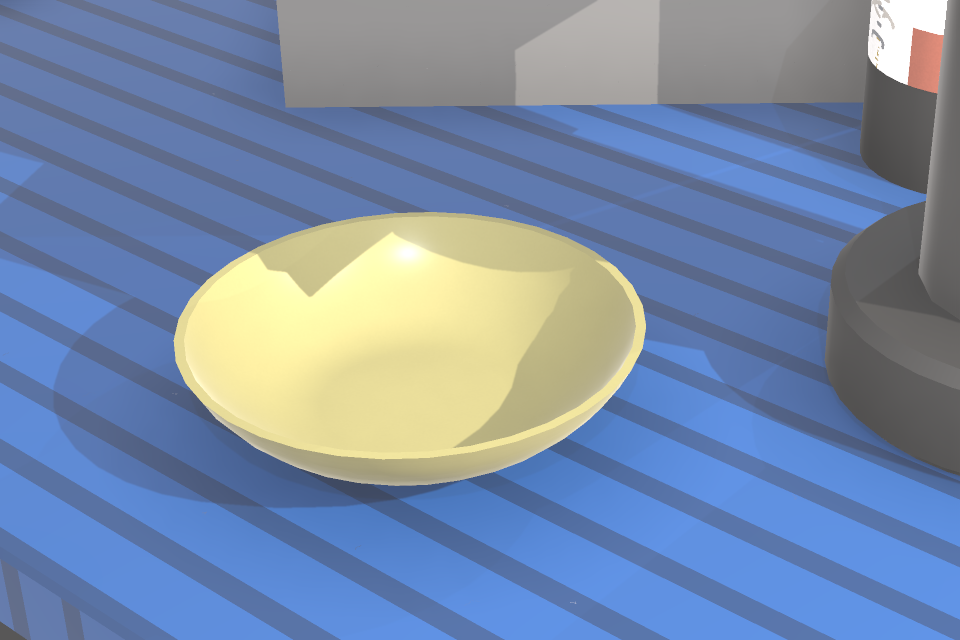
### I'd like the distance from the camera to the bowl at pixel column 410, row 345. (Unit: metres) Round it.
0.61 meters

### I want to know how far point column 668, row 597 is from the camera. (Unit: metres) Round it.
0.50 meters

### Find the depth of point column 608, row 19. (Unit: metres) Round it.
0.75 meters

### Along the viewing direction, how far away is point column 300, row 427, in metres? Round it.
0.57 meters

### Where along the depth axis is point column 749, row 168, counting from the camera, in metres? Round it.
0.71 meters

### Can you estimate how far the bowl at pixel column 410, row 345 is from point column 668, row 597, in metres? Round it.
0.14 meters

